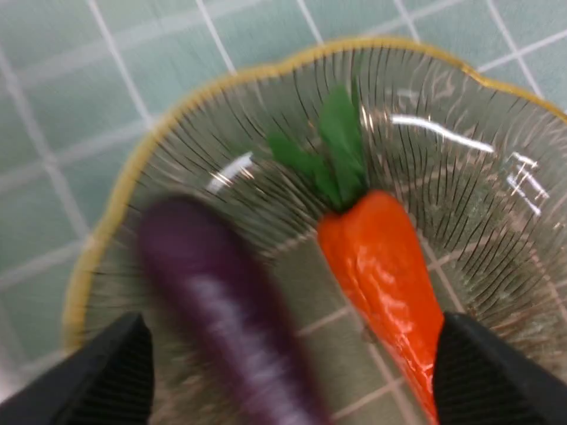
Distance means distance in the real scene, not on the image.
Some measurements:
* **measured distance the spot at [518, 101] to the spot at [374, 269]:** 111 millimetres.
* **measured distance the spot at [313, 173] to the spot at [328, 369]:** 93 millimetres.
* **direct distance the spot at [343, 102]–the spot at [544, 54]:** 132 millimetres.
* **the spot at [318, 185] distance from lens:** 256 millimetres.
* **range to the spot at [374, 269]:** 240 millimetres.
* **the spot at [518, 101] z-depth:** 262 millimetres.
